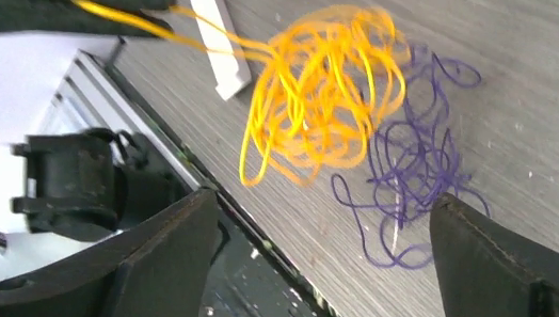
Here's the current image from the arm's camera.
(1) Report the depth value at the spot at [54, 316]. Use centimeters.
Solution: The camera is 6.8 cm from the spot at [54, 316].
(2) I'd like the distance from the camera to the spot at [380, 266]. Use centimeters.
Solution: Its depth is about 35.1 cm.
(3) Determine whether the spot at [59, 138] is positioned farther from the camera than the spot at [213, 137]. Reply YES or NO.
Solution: NO.
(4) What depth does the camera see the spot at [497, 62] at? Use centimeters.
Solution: I'd estimate 31.9 cm.
